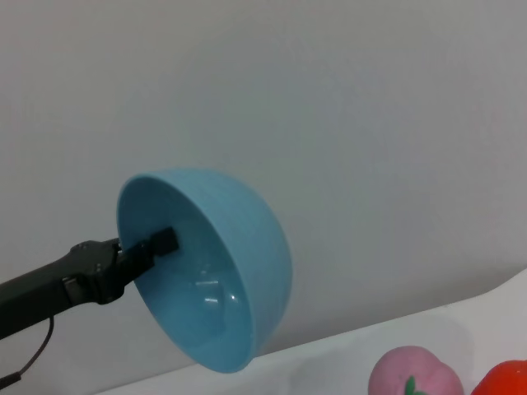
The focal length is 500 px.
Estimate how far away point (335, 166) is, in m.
0.504
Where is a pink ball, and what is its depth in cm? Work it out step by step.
Position in the image: (401, 364)
Edge pixels: (373, 370), (453, 370)
Size in the image = 453 - 373 = 80 px
Real size ≈ 5.4 cm
Distance = focal length × real size / size in the image = 500 × 5.4 / 80 = 33.8 cm
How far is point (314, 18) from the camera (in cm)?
44.6
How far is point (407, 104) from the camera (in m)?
0.455
